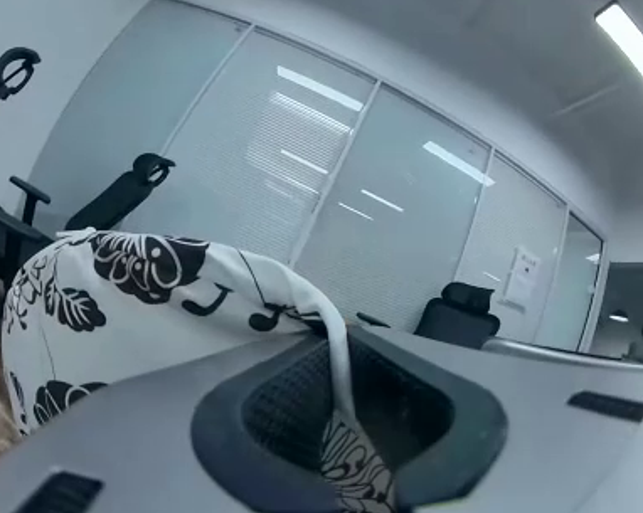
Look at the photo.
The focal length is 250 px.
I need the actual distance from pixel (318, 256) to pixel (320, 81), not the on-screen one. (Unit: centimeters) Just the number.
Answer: 121.1
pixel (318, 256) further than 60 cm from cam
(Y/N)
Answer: Y
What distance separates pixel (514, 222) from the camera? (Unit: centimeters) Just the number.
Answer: 173.3
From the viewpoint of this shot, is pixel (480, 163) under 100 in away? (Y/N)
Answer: Y
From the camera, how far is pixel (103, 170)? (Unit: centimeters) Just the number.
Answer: 136.1
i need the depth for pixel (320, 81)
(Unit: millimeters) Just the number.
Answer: 1488
